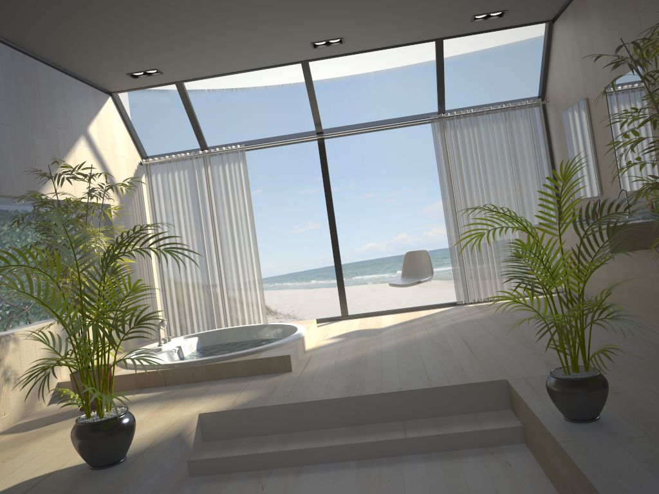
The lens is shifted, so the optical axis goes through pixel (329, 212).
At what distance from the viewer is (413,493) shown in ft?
8.56

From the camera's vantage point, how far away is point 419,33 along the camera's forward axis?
215 inches

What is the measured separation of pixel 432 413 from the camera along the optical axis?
331cm

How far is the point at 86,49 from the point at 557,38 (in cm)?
432

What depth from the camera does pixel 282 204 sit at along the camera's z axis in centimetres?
1654

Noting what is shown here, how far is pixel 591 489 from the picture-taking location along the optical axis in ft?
6.42

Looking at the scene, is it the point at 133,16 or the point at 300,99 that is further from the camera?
the point at 300,99

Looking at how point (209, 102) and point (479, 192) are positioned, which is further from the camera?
point (209, 102)

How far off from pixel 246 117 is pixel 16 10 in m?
12.7

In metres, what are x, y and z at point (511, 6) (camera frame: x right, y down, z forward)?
(1.61, -1.84, 5.06)

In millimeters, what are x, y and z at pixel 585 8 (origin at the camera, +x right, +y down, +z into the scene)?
(2150, -1722, 4787)

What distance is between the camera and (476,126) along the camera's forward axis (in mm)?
6201

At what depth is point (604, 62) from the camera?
456cm

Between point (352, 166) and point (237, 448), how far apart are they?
13775 mm

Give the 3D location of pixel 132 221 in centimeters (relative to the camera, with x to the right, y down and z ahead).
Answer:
(-210, 9, 608)

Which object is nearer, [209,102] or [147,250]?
[147,250]

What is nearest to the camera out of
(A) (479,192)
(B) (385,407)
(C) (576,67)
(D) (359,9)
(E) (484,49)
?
(B) (385,407)

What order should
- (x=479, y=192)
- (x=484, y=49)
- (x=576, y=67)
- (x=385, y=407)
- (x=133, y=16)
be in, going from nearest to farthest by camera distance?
(x=385, y=407)
(x=133, y=16)
(x=576, y=67)
(x=479, y=192)
(x=484, y=49)

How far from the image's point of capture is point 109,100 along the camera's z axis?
5929 millimetres

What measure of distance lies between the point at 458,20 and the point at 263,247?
1185cm

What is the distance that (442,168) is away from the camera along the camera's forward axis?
20.3ft

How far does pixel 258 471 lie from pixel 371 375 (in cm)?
101

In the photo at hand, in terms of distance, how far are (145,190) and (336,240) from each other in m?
2.27
